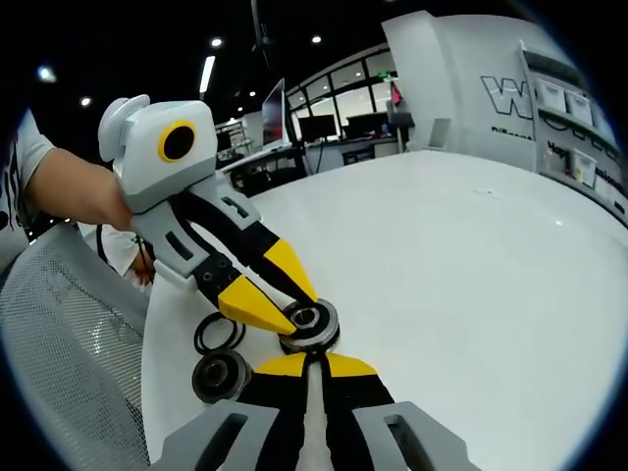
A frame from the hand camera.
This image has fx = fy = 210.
[INFO] camera depth of the spot at (x=443, y=324) (inches): 4.7
[INFO] depth of the spot at (x=382, y=234) (inches): 9.4
[INFO] nearest pick (the spot at (x=191, y=341), the spot at (x=377, y=195)): spot at (x=191, y=341)
